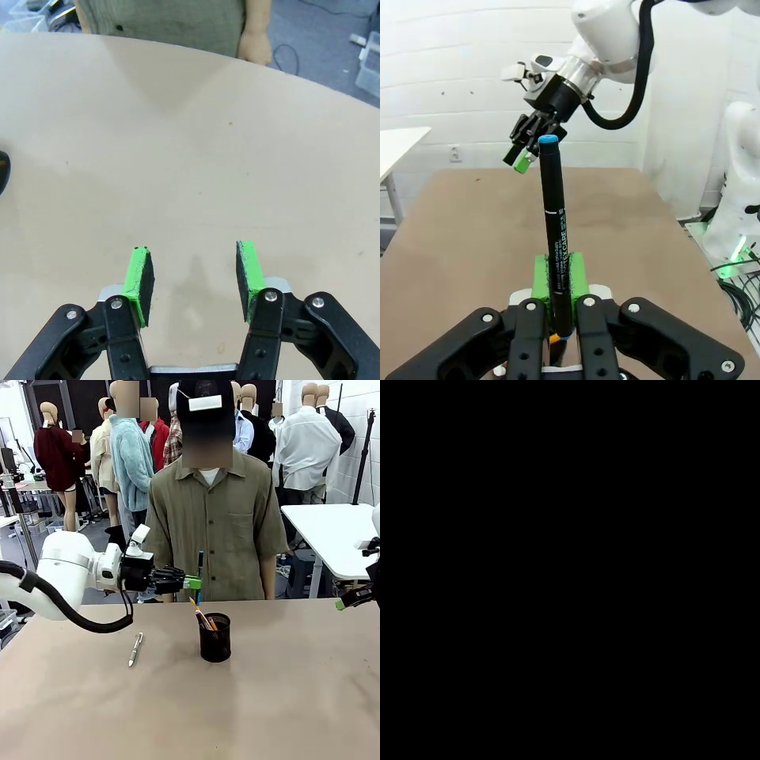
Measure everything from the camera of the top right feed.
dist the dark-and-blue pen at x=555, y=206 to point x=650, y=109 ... 1.66 metres.
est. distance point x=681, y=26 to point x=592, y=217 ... 1.44 metres.
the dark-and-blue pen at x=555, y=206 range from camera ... 0.12 metres.
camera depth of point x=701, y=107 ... 1.65 metres.
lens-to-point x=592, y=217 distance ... 0.59 metres.
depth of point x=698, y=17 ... 1.39 metres.
